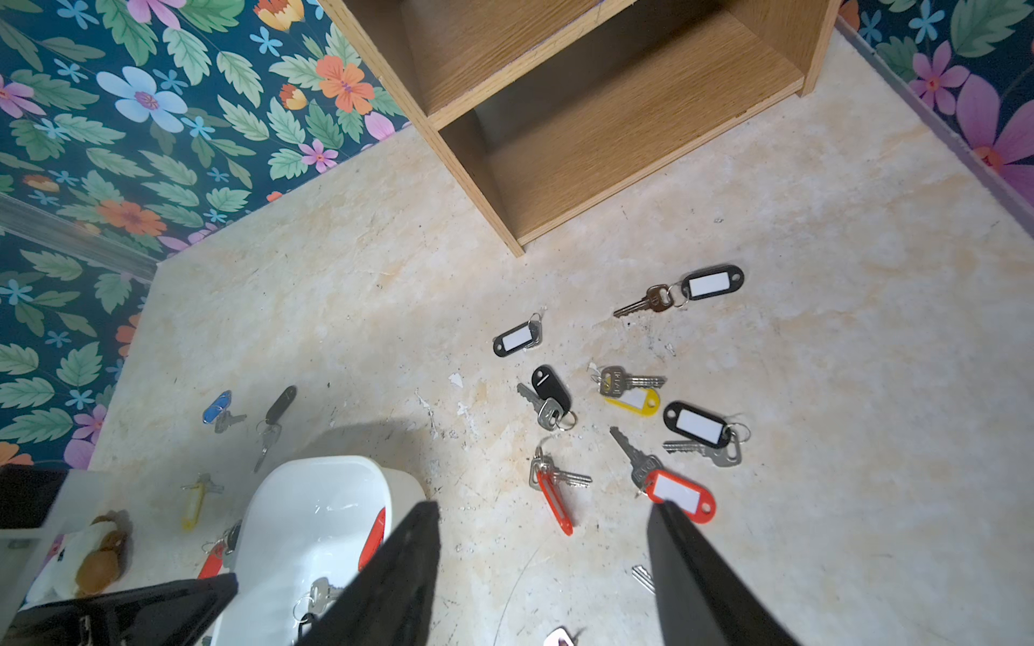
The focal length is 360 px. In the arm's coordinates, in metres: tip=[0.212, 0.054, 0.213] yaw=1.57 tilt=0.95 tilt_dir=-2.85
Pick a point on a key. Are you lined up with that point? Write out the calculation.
Key: at (658, 299)
Where the gripper would land if it went straight down: (640, 504)
Offset right in the image ~ 0.033 m
Offset up in the image ~ 0.153 m
Image right, in the arm's axes = (cos(yaw), sin(yaw)) = (cos(1.57), sin(1.57)) = (0.001, 1.000)
Image up, in the arm's axes = (-sin(yaw), cos(yaw)) = (-1.000, 0.001)
Move = offset right * image right + offset up * image up = 0.033 * (0.001, 1.000) + 0.153 * (-1.000, 0.001) = (-0.153, 0.033) m
Goal = tip + move = (0.212, 0.054) + (-0.153, 0.033) = (0.059, 0.087) m
Distance to move = sqrt((-0.153)**2 + 0.033**2) = 0.157 m
Lined up (within 0.02 m)? 0.157 >= 0.02, so no
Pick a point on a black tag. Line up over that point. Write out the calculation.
Black tag: at (698, 425)
Where the gripper would land if it went straight down: (640, 504)
Offset right in the image ~ 0.048 m
Offset up in the image ~ 0.051 m
Image right, in the arm's axes = (cos(yaw), sin(yaw)) = (cos(1.57), sin(1.57)) = (0.001, 1.000)
Image up, in the arm's axes = (-sin(yaw), cos(yaw)) = (-1.000, 0.001)
Move = offset right * image right + offset up * image up = 0.048 * (0.001, 1.000) + 0.051 * (-1.000, 0.001) = (-0.051, 0.048) m
Goal = tip + move = (0.212, 0.054) + (-0.051, 0.048) = (0.161, 0.102) m
Distance to move = sqrt((-0.051)**2 + 0.048**2) = 0.070 m
Lined up before moving (within 0.02 m)? 0.070 >= 0.02, so no
